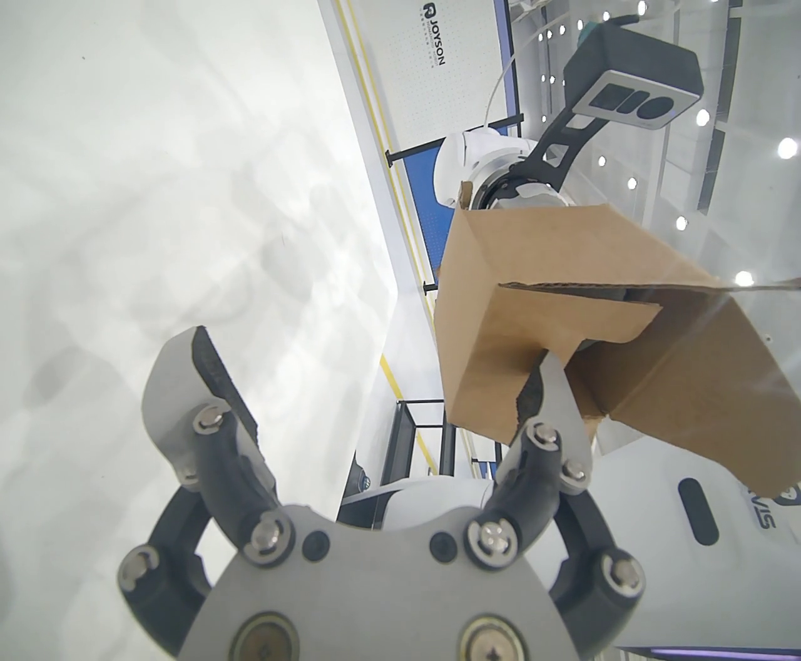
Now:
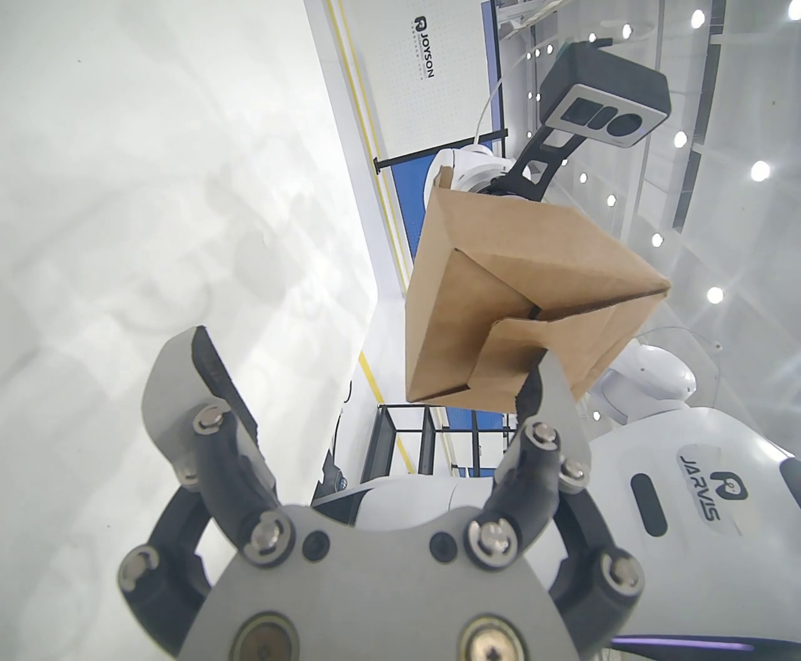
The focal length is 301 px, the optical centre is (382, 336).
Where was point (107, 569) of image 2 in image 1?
hidden
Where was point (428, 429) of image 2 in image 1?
[448, 424]
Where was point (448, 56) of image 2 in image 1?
[459, 42]
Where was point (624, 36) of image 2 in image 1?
[640, 13]
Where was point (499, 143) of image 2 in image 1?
[514, 128]
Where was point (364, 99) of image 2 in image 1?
[374, 91]
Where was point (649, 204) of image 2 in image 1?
[673, 186]
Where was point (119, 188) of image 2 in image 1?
[142, 188]
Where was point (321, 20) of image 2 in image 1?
[328, 13]
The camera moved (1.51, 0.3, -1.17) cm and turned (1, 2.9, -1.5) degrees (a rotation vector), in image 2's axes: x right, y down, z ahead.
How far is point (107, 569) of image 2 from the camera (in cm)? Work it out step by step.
In image 1: hidden, so can't triangulate
Depth ≈ 15.9 cm
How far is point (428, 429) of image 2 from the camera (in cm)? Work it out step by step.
In image 1: (448, 424)
Lens distortion: small
Without the rotation = (448, 424) rotated by (-1, -2.9, 1.5) degrees = (430, 430)
Disparity in x = 430 − 428 = 2 px, too small to triangulate
Depth ≈ 214.6 cm
